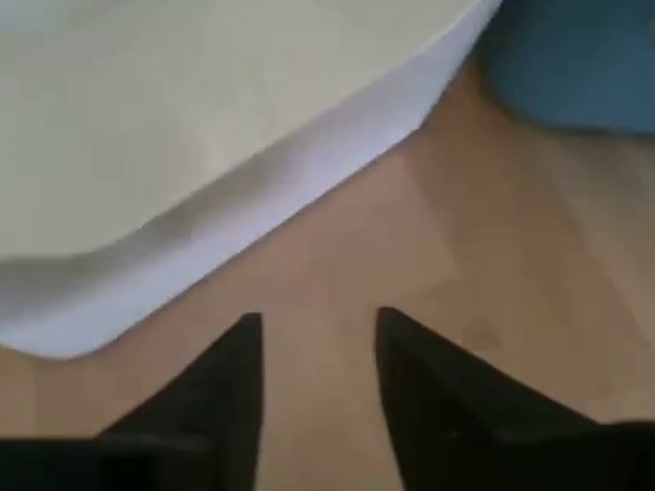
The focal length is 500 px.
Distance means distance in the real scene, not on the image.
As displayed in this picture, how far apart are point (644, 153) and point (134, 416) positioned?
21.9 centimetres

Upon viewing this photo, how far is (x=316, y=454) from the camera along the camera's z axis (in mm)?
143

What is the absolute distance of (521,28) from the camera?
0.590ft

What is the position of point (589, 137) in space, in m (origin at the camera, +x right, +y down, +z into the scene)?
(0.103, -0.043, 0.214)

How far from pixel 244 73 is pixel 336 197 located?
63 millimetres

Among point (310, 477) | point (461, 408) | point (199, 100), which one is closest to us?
point (461, 408)

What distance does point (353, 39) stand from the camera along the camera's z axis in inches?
8.35

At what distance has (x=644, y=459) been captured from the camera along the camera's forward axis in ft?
0.138

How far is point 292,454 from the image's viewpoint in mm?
141

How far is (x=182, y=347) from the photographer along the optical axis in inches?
5.90

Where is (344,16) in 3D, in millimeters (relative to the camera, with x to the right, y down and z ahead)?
(6, -97, 218)

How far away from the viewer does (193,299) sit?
158 millimetres

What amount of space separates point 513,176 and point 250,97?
0.340 feet

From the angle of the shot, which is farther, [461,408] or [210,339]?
[210,339]

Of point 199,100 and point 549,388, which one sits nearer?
point 549,388

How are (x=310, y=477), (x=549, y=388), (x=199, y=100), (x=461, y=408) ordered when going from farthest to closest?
(x=199, y=100) > (x=549, y=388) > (x=310, y=477) > (x=461, y=408)

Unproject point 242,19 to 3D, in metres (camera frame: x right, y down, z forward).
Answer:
(-0.035, -0.093, 0.207)

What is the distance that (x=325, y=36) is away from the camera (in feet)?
0.689

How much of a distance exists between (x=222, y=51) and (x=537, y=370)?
0.528ft

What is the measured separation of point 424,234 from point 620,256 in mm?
70

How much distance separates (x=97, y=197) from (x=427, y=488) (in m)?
0.138

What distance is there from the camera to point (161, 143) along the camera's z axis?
0.178m

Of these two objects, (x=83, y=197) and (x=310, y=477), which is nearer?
(x=310, y=477)
